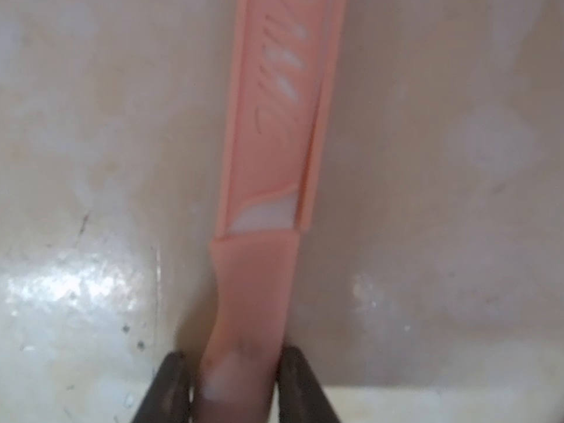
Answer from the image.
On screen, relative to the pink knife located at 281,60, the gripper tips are lower.
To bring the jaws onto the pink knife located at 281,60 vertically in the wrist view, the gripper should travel 7cm up.
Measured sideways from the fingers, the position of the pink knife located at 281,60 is 1cm right.
